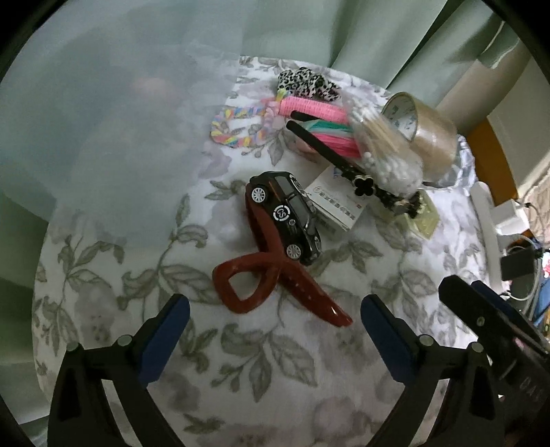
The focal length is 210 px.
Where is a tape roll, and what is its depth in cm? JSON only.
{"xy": [432, 134], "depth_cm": 13.2}
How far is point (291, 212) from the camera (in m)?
0.130
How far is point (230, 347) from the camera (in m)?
0.134
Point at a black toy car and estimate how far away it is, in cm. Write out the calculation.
Pixel: (279, 193)
Endpoints: (264, 172), (317, 257)
Size in pixels = √((317 - 264)² + (257 - 172)²) = 100 px
Real size ≈ 6.7 cm
Depth = focal length · real size / size in pixels = 210 · 6.7 / 100 = 14.1 cm
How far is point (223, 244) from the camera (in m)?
0.160
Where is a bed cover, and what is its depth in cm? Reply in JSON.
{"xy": [270, 376], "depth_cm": 12.9}
